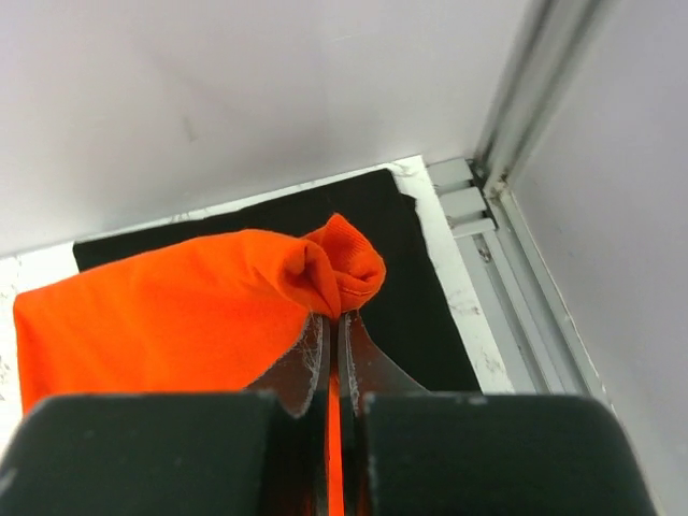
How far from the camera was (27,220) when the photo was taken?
0.952 feet

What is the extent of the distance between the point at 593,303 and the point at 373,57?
0.692ft

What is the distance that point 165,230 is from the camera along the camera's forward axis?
31.6cm

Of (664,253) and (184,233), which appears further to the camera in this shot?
(184,233)

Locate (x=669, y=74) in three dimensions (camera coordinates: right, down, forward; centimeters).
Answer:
(14.4, -8.1, 18.2)

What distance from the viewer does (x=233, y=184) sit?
1.015 ft

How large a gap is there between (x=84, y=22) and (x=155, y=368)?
0.156 m

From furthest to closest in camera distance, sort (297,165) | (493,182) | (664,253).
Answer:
1. (493,182)
2. (297,165)
3. (664,253)

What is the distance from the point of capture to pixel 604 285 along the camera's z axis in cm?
26.1

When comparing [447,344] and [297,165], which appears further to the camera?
[297,165]

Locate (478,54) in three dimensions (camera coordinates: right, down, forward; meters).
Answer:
(0.083, -0.124, 0.252)

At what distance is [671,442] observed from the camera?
237 millimetres

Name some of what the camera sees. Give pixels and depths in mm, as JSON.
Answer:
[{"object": "black t-shirt", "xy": [401, 270], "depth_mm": 285}, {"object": "orange t-shirt", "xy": [338, 270], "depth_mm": 141}]

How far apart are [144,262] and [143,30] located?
10.8cm

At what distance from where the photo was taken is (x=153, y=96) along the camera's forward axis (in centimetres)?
22.5

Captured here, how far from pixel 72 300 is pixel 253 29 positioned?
16.3 centimetres

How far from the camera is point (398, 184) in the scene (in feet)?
1.054

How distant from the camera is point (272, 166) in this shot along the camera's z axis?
301 millimetres
